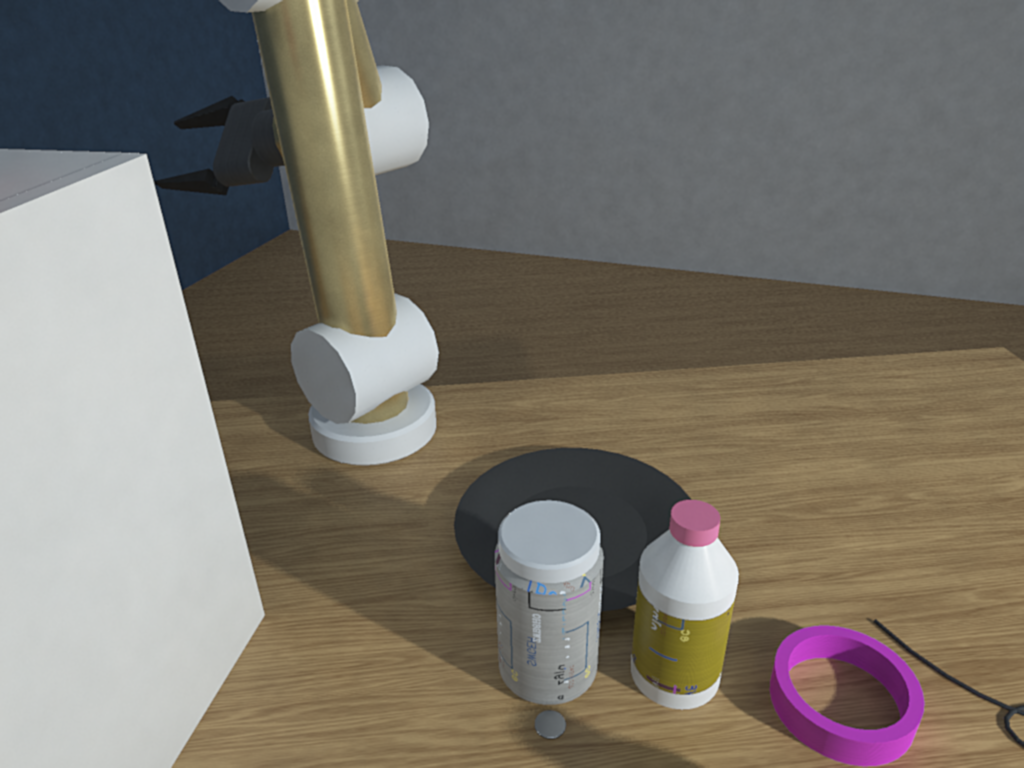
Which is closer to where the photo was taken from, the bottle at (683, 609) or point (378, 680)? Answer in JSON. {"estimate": "bottle at (683, 609)"}
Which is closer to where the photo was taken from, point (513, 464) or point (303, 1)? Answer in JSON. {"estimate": "point (303, 1)"}
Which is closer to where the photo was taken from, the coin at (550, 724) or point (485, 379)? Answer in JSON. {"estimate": "coin at (550, 724)"}
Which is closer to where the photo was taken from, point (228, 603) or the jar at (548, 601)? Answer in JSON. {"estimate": "jar at (548, 601)"}
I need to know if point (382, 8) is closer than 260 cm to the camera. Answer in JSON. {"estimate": false}
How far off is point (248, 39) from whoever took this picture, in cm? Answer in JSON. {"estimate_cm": 371.4}
